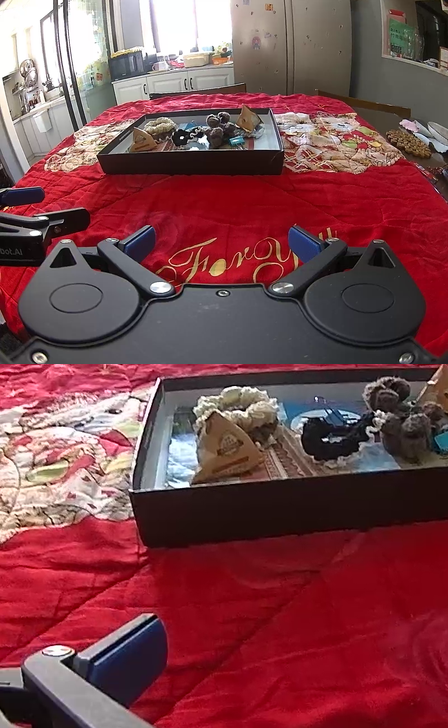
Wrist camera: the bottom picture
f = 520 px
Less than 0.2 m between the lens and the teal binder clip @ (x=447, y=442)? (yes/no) No
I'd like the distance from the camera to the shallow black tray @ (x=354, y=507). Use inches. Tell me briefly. In this image, the depth of the shallow black tray @ (x=354, y=507) is roughly 12.4 in.
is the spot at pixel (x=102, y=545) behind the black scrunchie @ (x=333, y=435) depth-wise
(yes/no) No
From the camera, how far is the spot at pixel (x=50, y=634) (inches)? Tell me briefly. The camera is separated from the spot at pixel (x=50, y=634) by 10.7 in.
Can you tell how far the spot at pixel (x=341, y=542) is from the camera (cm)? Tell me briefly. In camera coordinates, the spot at pixel (x=341, y=542) has a depth of 31.4 cm.
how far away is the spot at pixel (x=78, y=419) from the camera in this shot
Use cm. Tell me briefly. The distance from the camera to the spot at pixel (x=78, y=419) is 51.0 cm.
